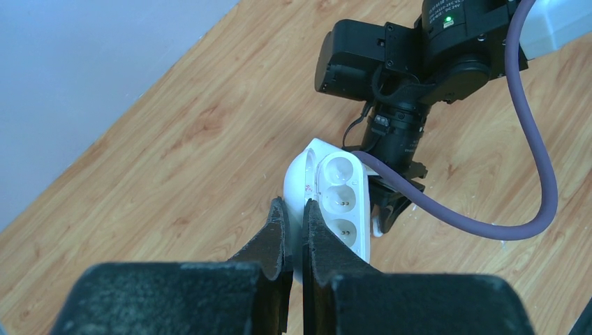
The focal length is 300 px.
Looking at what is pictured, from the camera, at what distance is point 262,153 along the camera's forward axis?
0.475 m

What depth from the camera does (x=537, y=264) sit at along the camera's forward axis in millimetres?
364

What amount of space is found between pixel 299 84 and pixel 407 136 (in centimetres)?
26.4

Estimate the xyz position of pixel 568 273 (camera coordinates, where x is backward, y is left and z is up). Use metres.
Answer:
(-0.356, -0.318, -0.123)

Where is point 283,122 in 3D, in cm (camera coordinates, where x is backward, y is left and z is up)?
(-48.7, 3.0, 7.7)

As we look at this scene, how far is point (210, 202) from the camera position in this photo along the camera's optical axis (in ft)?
1.516

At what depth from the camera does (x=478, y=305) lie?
3.1 centimetres

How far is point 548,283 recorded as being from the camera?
356 mm

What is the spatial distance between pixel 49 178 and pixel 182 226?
0.887 ft

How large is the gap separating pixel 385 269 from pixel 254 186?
21.9 centimetres

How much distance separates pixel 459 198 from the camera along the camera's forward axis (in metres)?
0.405

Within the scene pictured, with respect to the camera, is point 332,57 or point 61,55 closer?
point 332,57

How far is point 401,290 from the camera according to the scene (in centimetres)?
3.2

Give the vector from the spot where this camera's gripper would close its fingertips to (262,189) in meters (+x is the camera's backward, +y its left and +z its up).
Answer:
(-0.306, 0.058, -0.011)

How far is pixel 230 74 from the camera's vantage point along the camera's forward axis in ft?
1.763

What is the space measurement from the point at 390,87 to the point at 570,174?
30.8cm

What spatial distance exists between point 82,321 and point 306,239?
2.78 inches

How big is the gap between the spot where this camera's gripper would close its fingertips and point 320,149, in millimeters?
30

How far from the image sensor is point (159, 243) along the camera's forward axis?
17.85 inches

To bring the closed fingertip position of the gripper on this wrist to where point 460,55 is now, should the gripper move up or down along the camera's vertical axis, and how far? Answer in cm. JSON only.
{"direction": "up", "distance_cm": 10.1}

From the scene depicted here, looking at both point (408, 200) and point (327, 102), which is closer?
point (408, 200)

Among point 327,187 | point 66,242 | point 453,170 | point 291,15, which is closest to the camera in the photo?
point 327,187

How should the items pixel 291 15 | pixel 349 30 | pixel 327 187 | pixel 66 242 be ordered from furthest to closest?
pixel 291 15 > pixel 66 242 > pixel 349 30 > pixel 327 187

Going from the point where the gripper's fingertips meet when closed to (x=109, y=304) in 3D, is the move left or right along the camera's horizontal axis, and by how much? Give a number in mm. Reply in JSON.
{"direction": "left", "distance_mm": 18}

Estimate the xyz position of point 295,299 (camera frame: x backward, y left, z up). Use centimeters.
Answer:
(-8.3, 0.2, -3.6)

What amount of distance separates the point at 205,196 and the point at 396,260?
293 millimetres

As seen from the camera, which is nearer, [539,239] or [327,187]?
[327,187]
